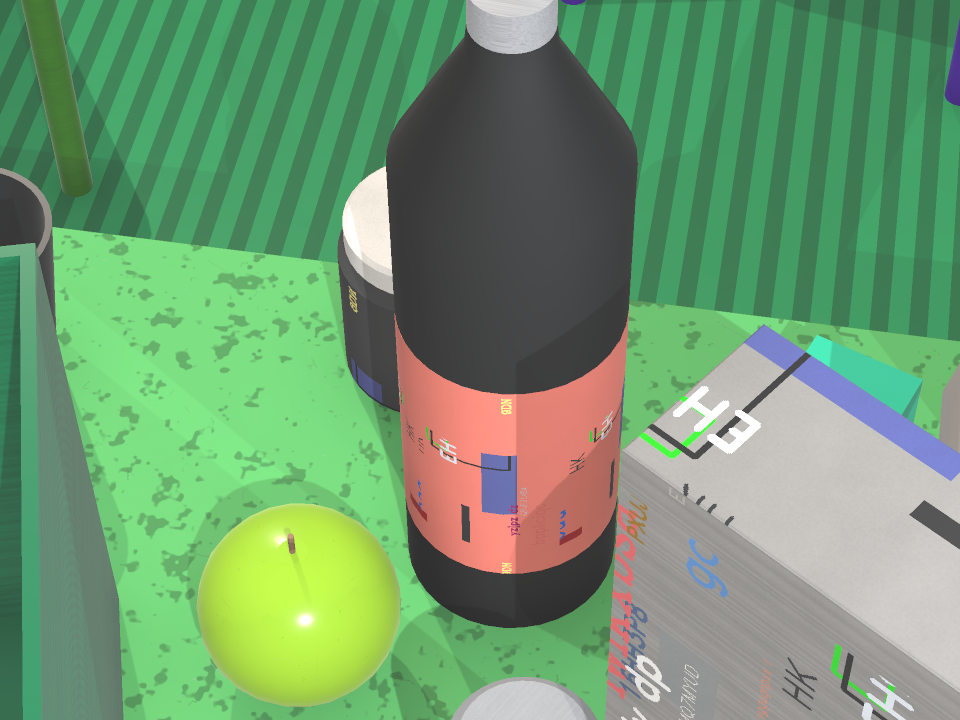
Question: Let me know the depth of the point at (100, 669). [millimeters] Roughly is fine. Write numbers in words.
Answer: eight hundred fifty-six millimetres

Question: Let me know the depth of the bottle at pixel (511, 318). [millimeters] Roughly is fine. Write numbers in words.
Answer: seven hundred ninety-eight millimetres

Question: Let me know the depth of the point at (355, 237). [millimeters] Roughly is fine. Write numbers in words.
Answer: nine hundred sixty-three millimetres

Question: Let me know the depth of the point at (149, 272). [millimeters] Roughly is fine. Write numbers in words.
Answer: one thousand seventy-eight millimetres

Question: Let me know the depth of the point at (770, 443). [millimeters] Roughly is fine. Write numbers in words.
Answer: six hundred thirteen millimetres

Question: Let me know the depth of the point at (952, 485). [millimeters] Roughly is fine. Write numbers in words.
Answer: six hundred four millimetres

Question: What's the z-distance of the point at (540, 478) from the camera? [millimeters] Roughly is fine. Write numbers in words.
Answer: eight hundred seventy-two millimetres

